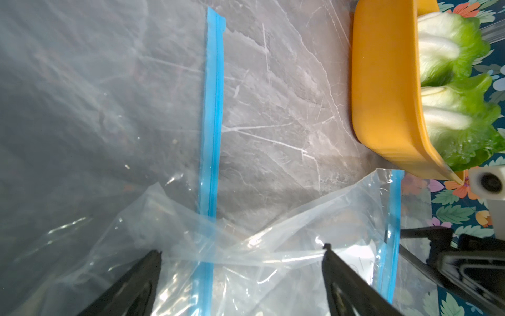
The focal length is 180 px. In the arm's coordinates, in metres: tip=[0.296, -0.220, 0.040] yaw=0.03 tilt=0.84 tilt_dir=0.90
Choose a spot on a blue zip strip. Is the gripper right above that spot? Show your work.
Blue zip strip: at (207, 273)
Spot straight below the gripper: (218, 244)
Offset right in the picture ≈ -0.007 m
Offset up in the picture ≈ -0.017 m
Picture right, in the arm's axes = (cos(yaw), sin(yaw)) = (cos(0.03), sin(0.03)) = (1.000, 0.030)
Picture up, in the arm's axes = (-sin(yaw), cos(yaw)) = (-0.030, 1.000)
Move = offset right * picture right + offset up * picture up = -0.007 * (1.000, 0.030) + (-0.017) * (-0.030, 1.000) = (-0.006, -0.017) m
Goal = tip + move = (0.296, -0.220) + (-0.006, -0.017) = (0.290, -0.237) m
Distance to move = sqrt((-0.006)^2 + (-0.017)^2) = 0.018 m
Lined up (within 0.02 m)? 0.018 < 0.02, so yes
